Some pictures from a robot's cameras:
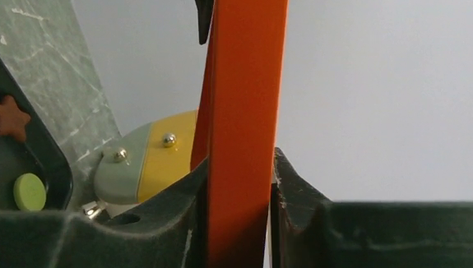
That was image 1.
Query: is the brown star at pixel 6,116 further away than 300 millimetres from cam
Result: yes
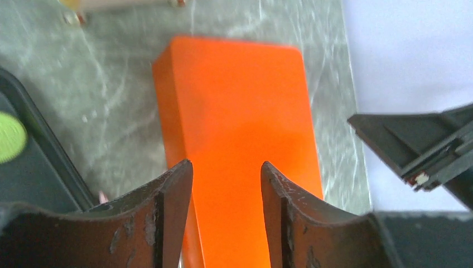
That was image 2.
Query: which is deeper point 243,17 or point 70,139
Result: point 243,17
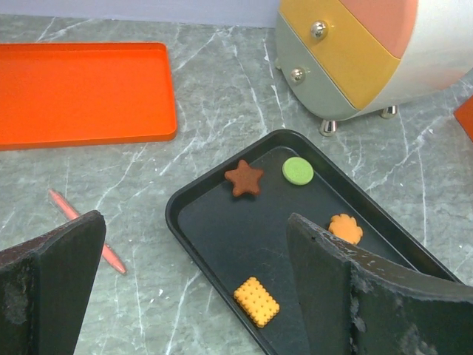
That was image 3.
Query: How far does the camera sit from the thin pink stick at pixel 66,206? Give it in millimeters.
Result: 374 millimetres
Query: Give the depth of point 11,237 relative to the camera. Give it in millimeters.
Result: 349 millimetres
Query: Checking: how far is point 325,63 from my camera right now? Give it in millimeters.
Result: 445 millimetres
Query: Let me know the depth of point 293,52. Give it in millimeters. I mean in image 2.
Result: 335 millimetres
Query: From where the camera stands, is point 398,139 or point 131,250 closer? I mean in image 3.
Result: point 131,250
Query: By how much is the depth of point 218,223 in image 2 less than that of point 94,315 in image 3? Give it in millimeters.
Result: 76 millimetres
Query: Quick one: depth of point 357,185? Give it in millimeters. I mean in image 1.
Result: 794 millimetres
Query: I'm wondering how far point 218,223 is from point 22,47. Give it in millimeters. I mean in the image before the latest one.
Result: 254 millimetres
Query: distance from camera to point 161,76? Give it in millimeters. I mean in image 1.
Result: 737 millimetres
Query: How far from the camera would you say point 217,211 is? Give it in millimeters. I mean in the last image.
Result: 416 millimetres
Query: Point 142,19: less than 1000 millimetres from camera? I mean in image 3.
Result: yes
